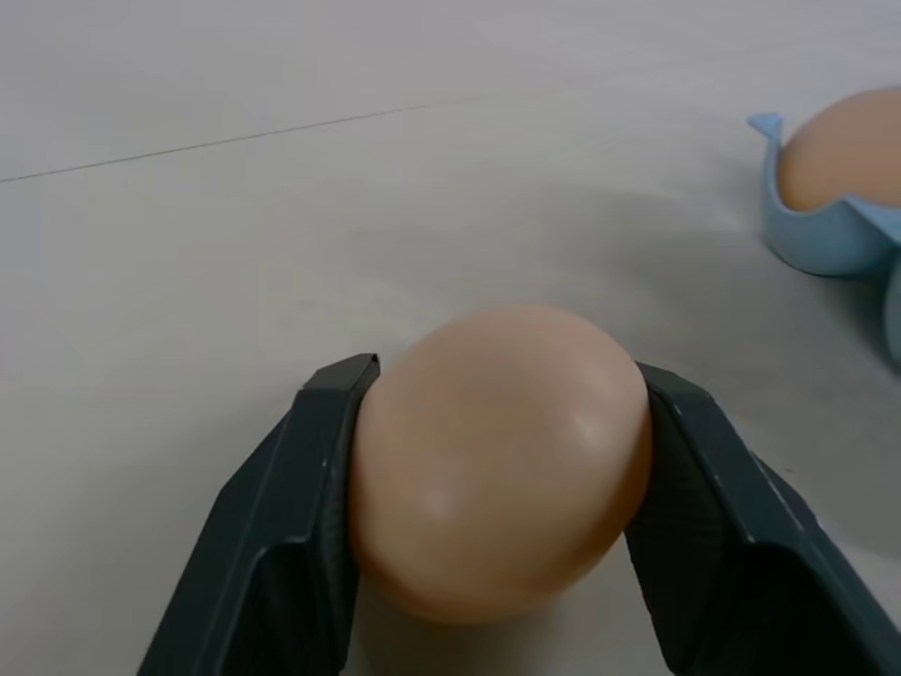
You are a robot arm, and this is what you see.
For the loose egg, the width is 1.5 inches.
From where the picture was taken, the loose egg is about 2.6 inches away.
